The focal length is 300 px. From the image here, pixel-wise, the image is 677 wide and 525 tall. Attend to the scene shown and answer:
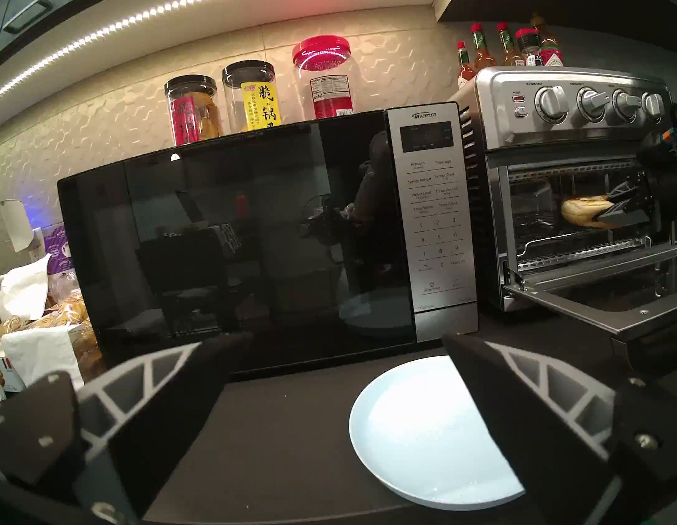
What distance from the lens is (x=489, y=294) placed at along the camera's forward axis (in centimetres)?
41.7

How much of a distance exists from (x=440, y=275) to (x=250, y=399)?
0.274 metres

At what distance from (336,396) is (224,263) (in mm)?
202

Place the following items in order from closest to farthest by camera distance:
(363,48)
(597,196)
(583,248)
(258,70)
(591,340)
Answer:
(591,340) → (597,196) → (583,248) → (258,70) → (363,48)

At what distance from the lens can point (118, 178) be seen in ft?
1.102

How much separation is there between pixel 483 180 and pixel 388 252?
0.532 feet

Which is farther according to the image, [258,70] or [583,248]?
[258,70]

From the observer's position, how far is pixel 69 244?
0.350 m

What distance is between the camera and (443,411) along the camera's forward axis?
0.272 metres

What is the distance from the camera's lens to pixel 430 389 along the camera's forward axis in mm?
307

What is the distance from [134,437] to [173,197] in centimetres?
33.7

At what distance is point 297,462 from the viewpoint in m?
0.247

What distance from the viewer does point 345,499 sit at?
0.205 m

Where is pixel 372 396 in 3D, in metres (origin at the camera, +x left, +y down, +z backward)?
(-0.034, 0.135, -0.298)

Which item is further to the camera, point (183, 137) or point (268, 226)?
point (183, 137)

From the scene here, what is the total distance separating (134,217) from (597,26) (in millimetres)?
1188

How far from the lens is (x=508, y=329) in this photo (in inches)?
15.76

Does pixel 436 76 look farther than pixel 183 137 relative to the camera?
Yes

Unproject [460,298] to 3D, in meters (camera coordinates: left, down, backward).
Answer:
(-0.155, 0.046, -0.374)

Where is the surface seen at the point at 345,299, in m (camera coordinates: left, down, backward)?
(-0.008, 0.045, -0.373)

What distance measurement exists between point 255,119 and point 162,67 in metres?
0.412

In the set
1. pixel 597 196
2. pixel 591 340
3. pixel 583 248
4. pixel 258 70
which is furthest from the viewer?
pixel 258 70

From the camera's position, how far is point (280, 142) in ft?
1.098
